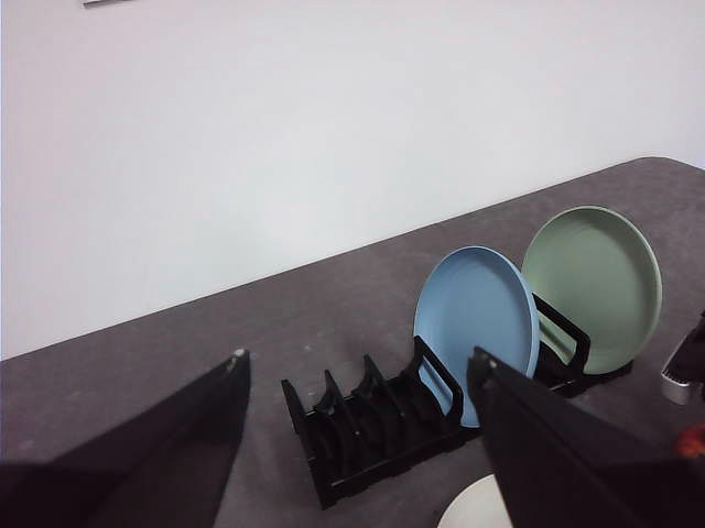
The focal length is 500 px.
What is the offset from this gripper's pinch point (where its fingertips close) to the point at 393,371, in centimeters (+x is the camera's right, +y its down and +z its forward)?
(4.4, 11.7, 54.0)

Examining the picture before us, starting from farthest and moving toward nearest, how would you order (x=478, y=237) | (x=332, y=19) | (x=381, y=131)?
(x=478, y=237), (x=381, y=131), (x=332, y=19)

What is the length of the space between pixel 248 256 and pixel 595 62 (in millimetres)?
737

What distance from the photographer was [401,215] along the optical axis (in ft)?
3.148

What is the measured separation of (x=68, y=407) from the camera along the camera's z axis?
2.290 ft

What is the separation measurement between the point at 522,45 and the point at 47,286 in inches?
34.64

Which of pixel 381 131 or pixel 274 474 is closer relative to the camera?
pixel 274 474

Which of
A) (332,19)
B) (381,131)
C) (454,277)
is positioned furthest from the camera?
(381,131)

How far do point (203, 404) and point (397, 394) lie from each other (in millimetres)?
536

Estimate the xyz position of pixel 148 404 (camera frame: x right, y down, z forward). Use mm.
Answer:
(-289, 190, 683)

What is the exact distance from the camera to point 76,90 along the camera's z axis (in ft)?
2.214

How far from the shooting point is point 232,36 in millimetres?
710

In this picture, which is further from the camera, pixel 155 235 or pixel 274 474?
pixel 155 235

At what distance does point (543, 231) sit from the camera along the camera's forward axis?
0.649 meters

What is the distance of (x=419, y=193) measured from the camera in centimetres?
94.8

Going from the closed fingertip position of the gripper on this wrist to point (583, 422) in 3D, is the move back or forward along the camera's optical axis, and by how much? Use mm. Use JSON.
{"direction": "back", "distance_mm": 43}

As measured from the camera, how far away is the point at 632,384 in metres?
0.596

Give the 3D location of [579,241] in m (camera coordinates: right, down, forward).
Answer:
(0.272, -0.029, 0.623)

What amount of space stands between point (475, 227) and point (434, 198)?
0.313ft

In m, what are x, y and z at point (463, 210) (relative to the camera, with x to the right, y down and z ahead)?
(0.206, -0.109, 1.005)

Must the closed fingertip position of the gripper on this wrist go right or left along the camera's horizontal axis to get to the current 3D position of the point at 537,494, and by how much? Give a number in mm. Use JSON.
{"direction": "right", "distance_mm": 33}

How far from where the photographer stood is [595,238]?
23.81 inches

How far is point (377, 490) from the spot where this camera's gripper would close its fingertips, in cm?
45.0

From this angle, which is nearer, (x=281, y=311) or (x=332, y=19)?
(x=332, y=19)

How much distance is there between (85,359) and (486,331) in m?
0.618

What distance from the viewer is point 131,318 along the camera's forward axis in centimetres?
86.4

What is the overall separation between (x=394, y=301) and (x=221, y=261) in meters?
0.313
